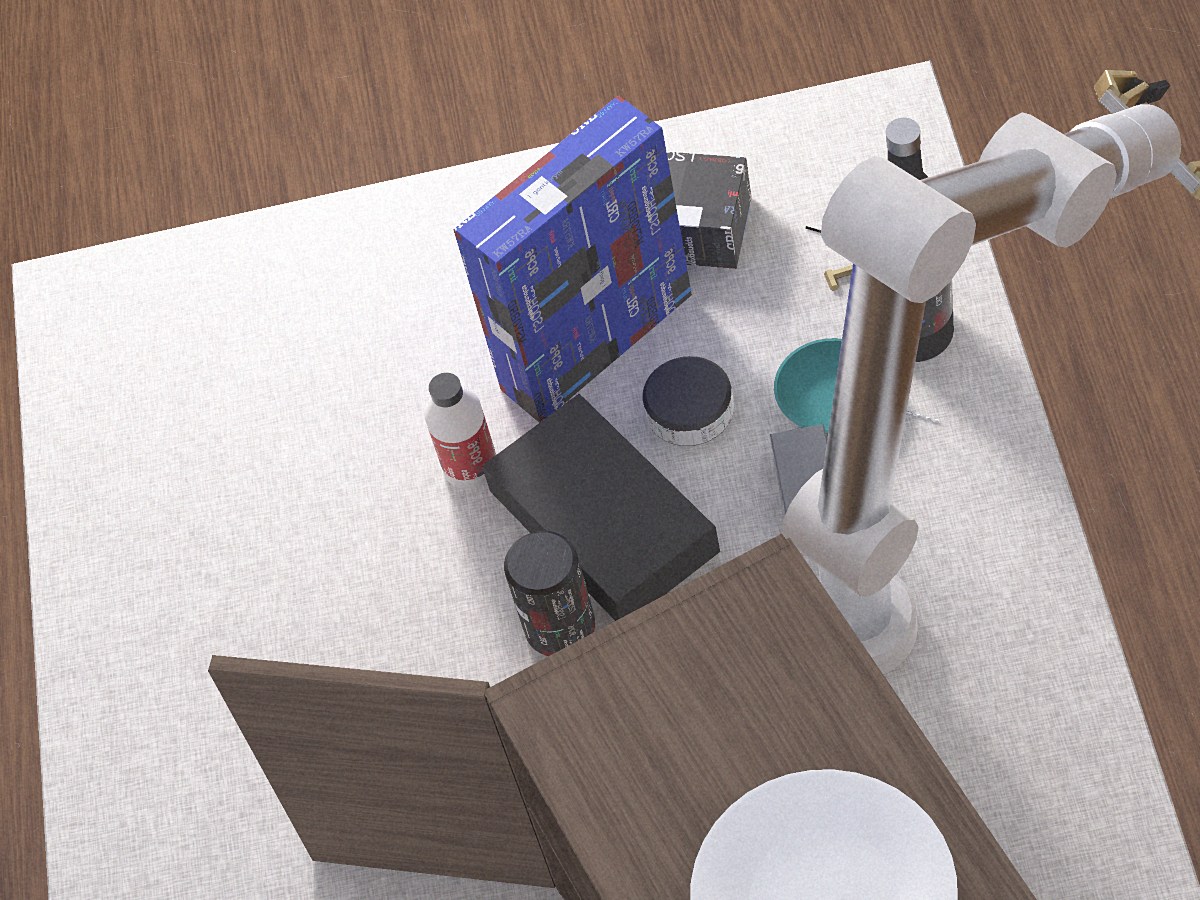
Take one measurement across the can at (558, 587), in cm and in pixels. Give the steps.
Physical size: about 6.4 cm
Opposite edges: (514, 602), (583, 579)
Apparent size = sqrt((583 - 514)^2 + (602 - 579)^2) = 73 px
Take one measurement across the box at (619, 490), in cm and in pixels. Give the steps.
Physical size: about 10.7 cm
Opposite edges: (568, 539), (649, 462)
Apparent size = sqrt((649 - 568)^2 + (539 - 462)^2) = 112 px
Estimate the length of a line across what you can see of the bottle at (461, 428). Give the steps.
Physical size: about 5.2 cm
Opposite edges: (432, 438), (485, 421)
Apparent size = sqrt((485 - 432)^2 + (438 - 421)^2) = 56 px
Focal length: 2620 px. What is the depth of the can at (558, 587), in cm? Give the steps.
Depth = focal length * physical size / apparent size = 2620 * 6.4 / 73 = 229.7 cm
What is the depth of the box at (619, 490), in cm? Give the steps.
Depth = focal length * physical size / apparent size = 2620 * 10.7 / 112 = 250.3 cm
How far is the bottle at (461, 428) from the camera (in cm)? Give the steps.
Depth = focal length * physical size / apparent size = 2620 * 5.2 / 56 = 243.3 cm
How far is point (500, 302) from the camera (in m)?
2.375
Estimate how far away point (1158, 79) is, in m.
3.781
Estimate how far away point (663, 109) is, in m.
3.874
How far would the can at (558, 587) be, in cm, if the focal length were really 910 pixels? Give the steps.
Depth = focal length * physical size / apparent size = 910 * 6.4 / 73 = 79.8 cm
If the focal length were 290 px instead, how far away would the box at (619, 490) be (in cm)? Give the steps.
Depth = focal length * physical size / apparent size = 290 * 10.7 / 112 = 27.7 cm
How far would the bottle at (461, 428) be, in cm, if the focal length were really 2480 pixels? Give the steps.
Depth = focal length * physical size / apparent size = 2480 * 5.2 / 56 = 230.3 cm
